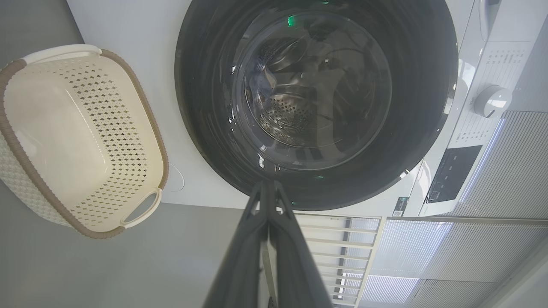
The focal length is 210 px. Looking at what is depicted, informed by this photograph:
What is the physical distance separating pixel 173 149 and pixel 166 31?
0.812 feet

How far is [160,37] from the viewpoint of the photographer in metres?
0.35

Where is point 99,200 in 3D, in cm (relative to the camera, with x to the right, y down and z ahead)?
(-34.7, 10.3, 40.6)

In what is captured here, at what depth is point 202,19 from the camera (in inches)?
11.93

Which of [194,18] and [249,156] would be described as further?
[249,156]

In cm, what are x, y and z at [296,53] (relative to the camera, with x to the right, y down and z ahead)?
(4.0, -17.0, 36.8)

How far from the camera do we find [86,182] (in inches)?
16.33

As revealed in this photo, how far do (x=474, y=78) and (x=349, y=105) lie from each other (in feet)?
0.62

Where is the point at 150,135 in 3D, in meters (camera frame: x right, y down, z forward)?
(-0.260, -0.028, 0.437)

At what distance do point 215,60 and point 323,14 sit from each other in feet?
0.60

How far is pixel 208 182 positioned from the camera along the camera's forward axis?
0.52 meters

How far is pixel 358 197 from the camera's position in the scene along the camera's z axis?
0.42 meters

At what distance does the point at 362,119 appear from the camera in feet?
1.27

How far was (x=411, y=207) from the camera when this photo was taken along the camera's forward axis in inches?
18.25

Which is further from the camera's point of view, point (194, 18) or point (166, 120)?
point (166, 120)

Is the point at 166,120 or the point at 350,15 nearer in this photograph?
the point at 350,15

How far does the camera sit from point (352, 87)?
37.2cm

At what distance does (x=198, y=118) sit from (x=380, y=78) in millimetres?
324

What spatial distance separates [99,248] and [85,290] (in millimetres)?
80

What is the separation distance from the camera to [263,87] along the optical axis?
40.2 centimetres

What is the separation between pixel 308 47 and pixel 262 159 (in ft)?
0.75
